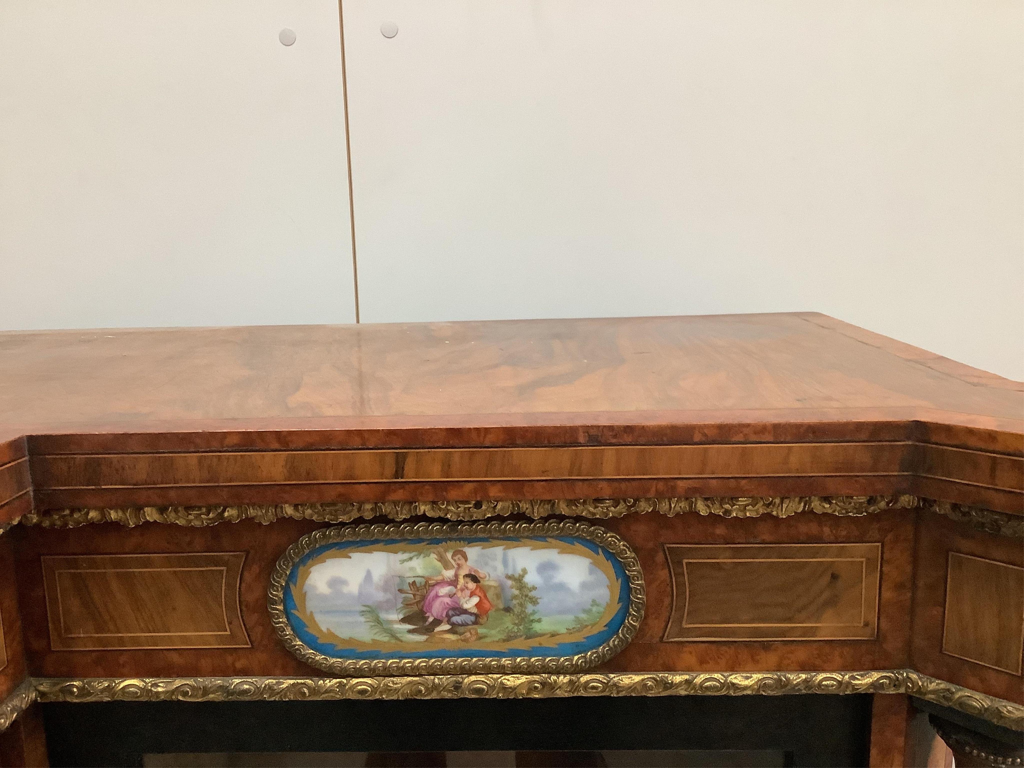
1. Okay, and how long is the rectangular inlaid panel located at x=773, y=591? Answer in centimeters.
It measures roughly 12.5 centimeters.
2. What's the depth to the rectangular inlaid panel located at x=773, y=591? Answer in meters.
Roughly 0.656 meters from the viewpoint.
